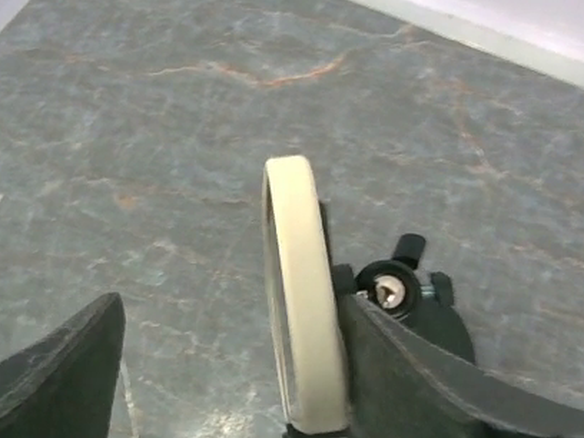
In the real scene, the spot at pixel [66, 226] and the spot at pixel [15, 398] are separated by 41.2 cm, point to point.
The distance from the camera to the spot at pixel [301, 7] minus the distance to the spot at pixel [15, 398] comes out to 44.4 cm.
In camera coordinates, the spot at pixel [66, 226] has a depth of 46.0 cm.
As the crow flies, the spot at pixel [538, 362] to the spot at pixel [7, 404] is 36.3 cm.
Of the spot at pixel [7, 404] and the spot at pixel [149, 381], the one sitting further away is the spot at pixel [149, 381].
